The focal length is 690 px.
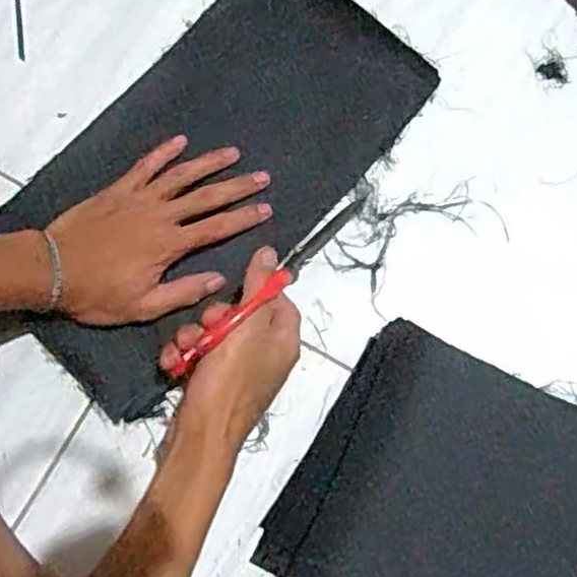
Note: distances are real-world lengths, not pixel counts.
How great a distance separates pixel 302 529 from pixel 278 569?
3.0 cm

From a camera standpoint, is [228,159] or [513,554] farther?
[228,159]

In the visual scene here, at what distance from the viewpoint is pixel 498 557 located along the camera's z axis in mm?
472

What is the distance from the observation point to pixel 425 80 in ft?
1.677

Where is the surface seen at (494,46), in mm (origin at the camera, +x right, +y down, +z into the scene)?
(168, -198, 535)

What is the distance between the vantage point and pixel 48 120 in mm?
560

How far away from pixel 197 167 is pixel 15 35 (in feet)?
0.662

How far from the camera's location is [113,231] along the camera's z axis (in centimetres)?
49.6

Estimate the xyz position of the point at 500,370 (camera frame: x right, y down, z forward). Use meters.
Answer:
(0.155, 0.059, 0.489)

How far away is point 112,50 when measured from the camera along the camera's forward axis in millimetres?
558

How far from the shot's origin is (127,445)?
0.515 metres

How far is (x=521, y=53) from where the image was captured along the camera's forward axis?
21.00 inches

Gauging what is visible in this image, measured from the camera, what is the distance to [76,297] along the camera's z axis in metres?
0.492

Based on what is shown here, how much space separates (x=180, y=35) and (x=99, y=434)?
31.3cm

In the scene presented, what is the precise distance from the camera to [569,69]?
0.526 metres

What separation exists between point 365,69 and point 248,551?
0.364 metres

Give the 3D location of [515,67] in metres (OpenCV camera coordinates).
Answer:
(0.184, -0.179, 0.531)

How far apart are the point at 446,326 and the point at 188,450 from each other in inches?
8.42

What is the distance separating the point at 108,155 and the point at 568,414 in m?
0.391

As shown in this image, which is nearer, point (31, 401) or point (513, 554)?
point (513, 554)

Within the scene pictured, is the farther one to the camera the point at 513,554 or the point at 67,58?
the point at 67,58
